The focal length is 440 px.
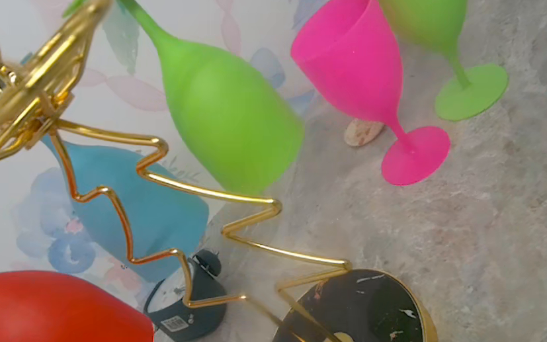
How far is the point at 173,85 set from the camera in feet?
1.035

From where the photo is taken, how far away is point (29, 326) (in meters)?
0.258

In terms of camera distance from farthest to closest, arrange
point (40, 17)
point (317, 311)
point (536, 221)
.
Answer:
point (40, 17) → point (317, 311) → point (536, 221)

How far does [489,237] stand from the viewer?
1.160ft

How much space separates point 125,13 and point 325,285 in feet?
1.399

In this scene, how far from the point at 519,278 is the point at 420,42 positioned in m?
0.218

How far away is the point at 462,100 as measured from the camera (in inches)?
18.66

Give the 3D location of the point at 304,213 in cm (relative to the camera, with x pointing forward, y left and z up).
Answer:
(53.3, -3.7, -5.0)

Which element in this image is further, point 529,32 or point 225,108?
point 529,32

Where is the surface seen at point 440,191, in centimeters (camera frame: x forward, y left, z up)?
(41.6, -15.7, -2.0)

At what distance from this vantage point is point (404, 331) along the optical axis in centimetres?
32.4

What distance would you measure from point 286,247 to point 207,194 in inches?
11.48

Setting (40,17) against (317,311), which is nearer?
(317,311)

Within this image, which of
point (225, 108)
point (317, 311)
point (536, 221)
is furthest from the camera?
point (317, 311)

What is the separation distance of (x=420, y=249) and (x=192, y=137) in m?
0.219

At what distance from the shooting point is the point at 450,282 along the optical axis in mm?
350

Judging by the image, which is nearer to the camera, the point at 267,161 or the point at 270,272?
the point at 267,161

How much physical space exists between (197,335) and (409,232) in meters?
0.262

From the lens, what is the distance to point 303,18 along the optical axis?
69.9 centimetres

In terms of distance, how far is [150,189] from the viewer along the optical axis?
34.0cm

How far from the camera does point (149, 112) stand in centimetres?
64.0

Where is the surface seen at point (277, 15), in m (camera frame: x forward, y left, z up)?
(0.682, -0.006, 0.213)

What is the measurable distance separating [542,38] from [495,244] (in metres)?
0.232
